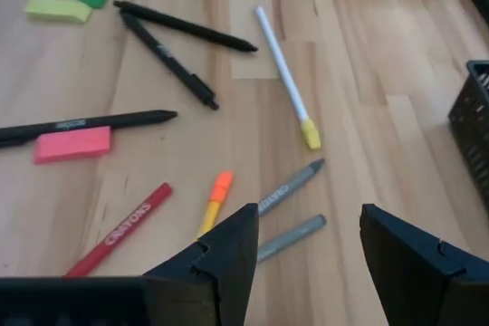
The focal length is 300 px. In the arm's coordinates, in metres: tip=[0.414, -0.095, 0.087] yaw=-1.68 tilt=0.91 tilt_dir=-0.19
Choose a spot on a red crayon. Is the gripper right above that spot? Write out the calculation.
Red crayon: pixel (123, 225)
Where the gripper would land: (286, 269)
Gap right in the picture ≈ -0.104 m
Gap up in the picture ≈ 0.023 m
Picture right, in the arm's axes = (cos(yaw), sin(yaw)) = (cos(-1.68), sin(-1.68)) = (-0.109, -0.994)
Picture up, in the arm's axes = (-sin(yaw), cos(yaw)) = (0.994, -0.109)
Move = gap right × picture right + gap up × picture up = -0.104 × (-0.109, -0.994) + 0.023 × (0.994, -0.109) = (0.034, 0.101) m
Goal = tip + move = (0.414, -0.095) + (0.034, 0.101) = (0.448, 0.006) m
Length of the move = √(0.034² + 0.101²) = 0.107 m
Lined up (within 0.02 m)? 0.107 ≥ 0.02, so no
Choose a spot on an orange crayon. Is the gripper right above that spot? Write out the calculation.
Orange crayon: pixel (215, 201)
Where the gripper would land: (286, 269)
Gap right in the picture ≈ -0.049 m
Gap up in the picture ≈ 0.040 m
Picture right, in the arm's axes = (cos(yaw), sin(yaw)) = (cos(-1.68), sin(-1.68)) = (-0.109, -0.994)
Picture up, in the arm's axes = (-sin(yaw), cos(yaw)) = (0.994, -0.109)
Move = gap right × picture right + gap up × picture up = -0.049 × (-0.109, -0.994) + 0.040 × (0.994, -0.109) = (0.045, 0.044) m
Goal = tip + move = (0.414, -0.095) + (0.045, 0.044) = (0.459, -0.051) m
Length of the move = √(0.045² + 0.044²) = 0.063 m
Lined up (within 0.02 m)? 0.063 ≥ 0.02, so no
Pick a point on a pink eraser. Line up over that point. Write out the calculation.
Pink eraser: pixel (72, 143)
Where the gripper would land: (286, 269)
Gap right in the picture ≈ -0.151 m
Gap up in the picture ≈ 0.077 m
Picture right, in the arm's axes = (cos(yaw), sin(yaw)) = (cos(-1.68), sin(-1.68)) = (-0.109, -0.994)
Picture up, in the arm's axes = (-sin(yaw), cos(yaw)) = (0.994, -0.109)
Move = gap right × picture right + gap up × picture up = -0.151 × (-0.109, -0.994) + 0.077 × (0.994, -0.109) = (0.093, 0.142) m
Goal = tip + move = (0.414, -0.095) + (0.093, 0.142) = (0.507, 0.047) m
Length of the move = √(0.093² + 0.142²) = 0.170 m
Lined up to begin with (within 0.02 m)? 0.170 ≥ 0.02, so no
